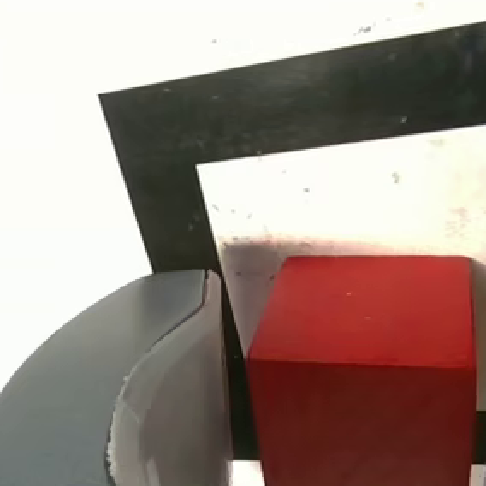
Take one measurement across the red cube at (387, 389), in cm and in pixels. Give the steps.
Real span ≈ 3.8 cm
Endpoints: (250, 389), (476, 389)
Apparent span = 476 − 250 = 226 px
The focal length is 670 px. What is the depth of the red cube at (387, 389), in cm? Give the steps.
Depth = focal length × real span / apparent span = 670 × 3.8 / 226 = 11.3 cm
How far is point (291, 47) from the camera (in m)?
0.127
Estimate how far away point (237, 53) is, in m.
0.130
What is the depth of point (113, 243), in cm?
16.3
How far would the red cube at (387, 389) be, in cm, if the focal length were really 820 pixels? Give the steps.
Depth = focal length × real span / apparent span = 820 × 3.8 / 226 = 13.8 cm
